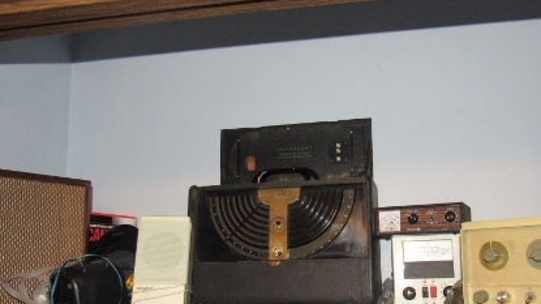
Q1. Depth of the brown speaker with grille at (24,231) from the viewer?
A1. Roughly 152 centimetres

